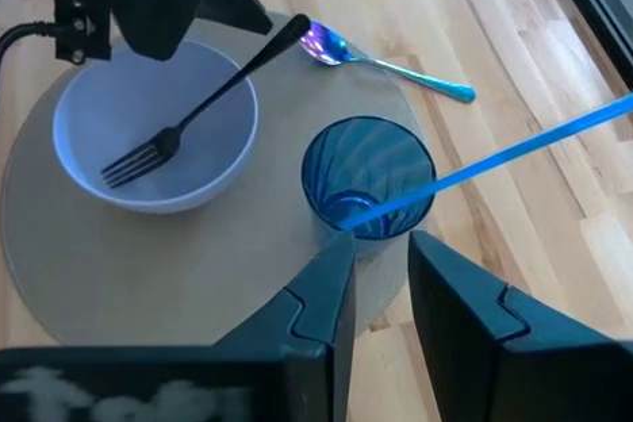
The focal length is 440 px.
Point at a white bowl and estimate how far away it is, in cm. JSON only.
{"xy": [130, 95], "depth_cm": 36.6}
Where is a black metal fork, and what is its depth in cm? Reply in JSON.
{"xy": [154, 153], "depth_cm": 35.6}
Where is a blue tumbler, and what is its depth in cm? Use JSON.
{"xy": [368, 161], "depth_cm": 34.2}
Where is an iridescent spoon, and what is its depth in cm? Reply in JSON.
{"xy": [322, 42], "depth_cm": 45.1}
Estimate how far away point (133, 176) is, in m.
0.356
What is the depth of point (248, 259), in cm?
36.7
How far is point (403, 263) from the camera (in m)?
0.380
